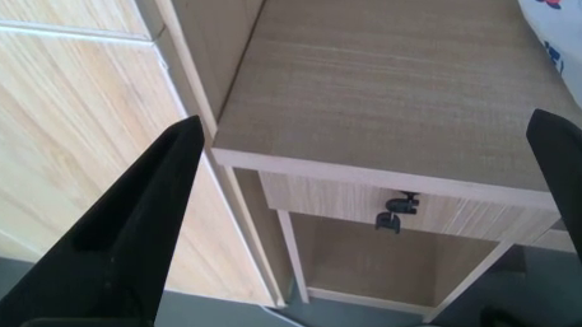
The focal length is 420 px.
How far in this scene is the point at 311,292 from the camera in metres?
0.911

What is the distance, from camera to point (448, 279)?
0.753 metres

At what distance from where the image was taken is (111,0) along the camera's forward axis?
254 millimetres

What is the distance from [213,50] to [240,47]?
0.216 ft

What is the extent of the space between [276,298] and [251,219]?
0.397 meters

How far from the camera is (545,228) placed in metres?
0.408

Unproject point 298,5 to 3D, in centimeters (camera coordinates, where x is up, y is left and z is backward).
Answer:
(17.3, -1.0, -45.6)

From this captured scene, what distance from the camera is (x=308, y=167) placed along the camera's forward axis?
0.361 metres

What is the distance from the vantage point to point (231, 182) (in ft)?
1.516

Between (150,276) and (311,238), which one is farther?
(311,238)

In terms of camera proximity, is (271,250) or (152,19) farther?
(271,250)

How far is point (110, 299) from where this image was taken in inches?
3.19

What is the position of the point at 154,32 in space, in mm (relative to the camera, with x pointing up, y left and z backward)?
(85, 87, -277)

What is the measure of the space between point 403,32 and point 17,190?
51.0cm

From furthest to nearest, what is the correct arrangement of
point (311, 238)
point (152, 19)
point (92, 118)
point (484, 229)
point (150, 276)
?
point (311, 238) → point (484, 229) → point (92, 118) → point (152, 19) → point (150, 276)

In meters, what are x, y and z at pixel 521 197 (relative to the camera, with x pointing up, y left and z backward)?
(-0.029, -0.192, -0.334)

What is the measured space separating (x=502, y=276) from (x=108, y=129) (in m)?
0.942

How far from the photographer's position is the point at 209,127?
1.250ft

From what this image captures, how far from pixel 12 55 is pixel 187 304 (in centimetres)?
79.4

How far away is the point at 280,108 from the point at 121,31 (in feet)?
0.501

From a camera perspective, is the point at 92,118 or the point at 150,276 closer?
the point at 150,276

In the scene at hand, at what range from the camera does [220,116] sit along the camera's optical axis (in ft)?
1.270

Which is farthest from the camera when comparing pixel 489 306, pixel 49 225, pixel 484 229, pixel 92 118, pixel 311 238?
pixel 489 306
